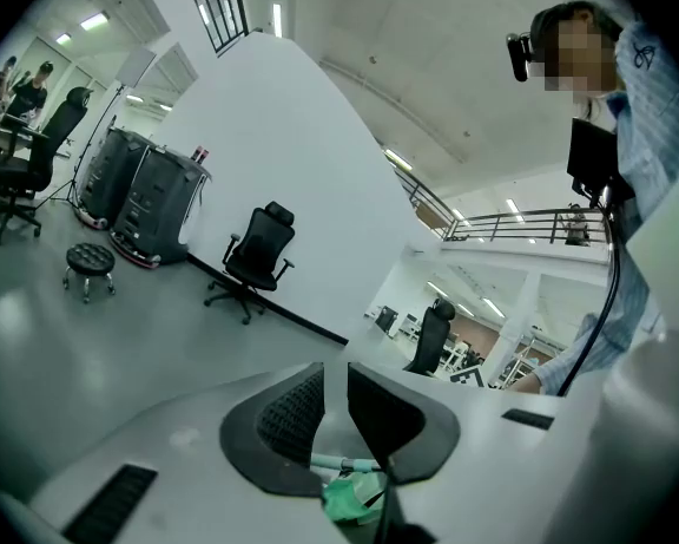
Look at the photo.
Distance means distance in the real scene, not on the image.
[request] What is the distance between the spot at (221, 131) and the spot at (325, 212), measured point to point?
[reply] around 1.71 meters
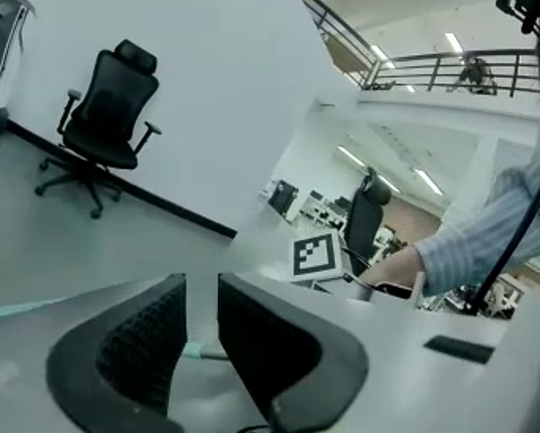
[request] What is the distance between the spot at (354, 111) and the spot at (38, 239), measured point to point?
[reply] around 4.89 meters
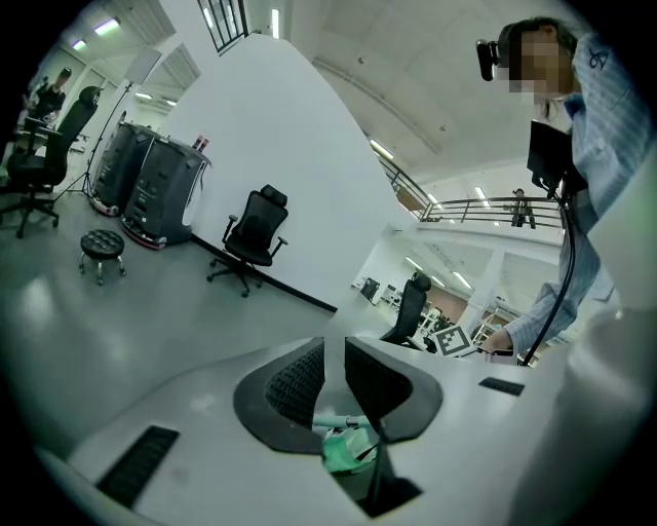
[request] What is the distance between the spot at (365, 158) and the spot at (462, 200), measured point to point?
[reply] around 3.20 meters
